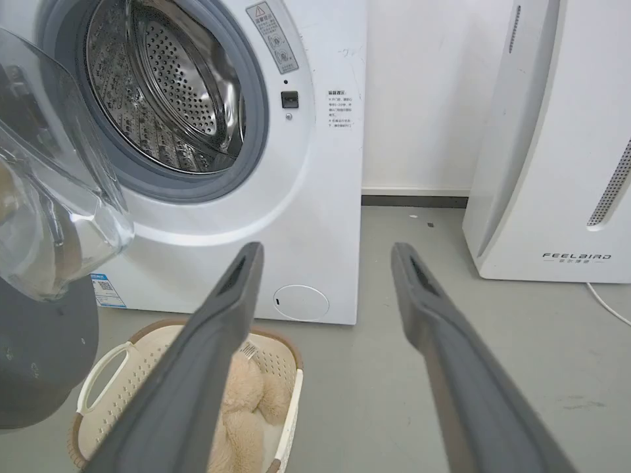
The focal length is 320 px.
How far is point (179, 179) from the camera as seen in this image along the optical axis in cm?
55.7

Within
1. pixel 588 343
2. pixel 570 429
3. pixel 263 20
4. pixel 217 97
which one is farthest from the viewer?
pixel 217 97

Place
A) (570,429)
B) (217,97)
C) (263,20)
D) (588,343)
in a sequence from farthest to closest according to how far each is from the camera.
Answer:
(217,97) > (588,343) > (570,429) > (263,20)

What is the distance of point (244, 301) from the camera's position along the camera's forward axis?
0.289ft

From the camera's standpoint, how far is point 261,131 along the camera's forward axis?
46.0 centimetres

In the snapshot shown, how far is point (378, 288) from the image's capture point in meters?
0.80

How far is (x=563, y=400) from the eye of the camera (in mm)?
549

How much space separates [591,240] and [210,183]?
2.493 ft

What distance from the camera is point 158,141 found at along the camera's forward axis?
0.79m

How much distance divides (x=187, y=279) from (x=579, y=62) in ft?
2.50

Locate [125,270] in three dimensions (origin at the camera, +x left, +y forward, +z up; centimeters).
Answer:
(38.8, 66.5, -6.9)

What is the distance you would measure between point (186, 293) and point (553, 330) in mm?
773

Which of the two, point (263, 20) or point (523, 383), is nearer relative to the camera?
point (263, 20)

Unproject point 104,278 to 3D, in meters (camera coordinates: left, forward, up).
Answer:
(0.448, 0.689, -0.090)

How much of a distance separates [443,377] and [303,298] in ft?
1.90

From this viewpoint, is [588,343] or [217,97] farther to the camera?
[217,97]

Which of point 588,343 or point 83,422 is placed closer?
point 83,422

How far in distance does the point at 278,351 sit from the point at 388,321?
28.5 centimetres

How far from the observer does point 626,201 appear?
58.0 cm

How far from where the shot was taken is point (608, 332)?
644 millimetres

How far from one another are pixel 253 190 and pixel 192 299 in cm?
30.8

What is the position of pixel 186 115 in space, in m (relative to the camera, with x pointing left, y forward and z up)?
(0.336, 0.844, 0.317)

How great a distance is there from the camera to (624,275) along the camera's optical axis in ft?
2.29
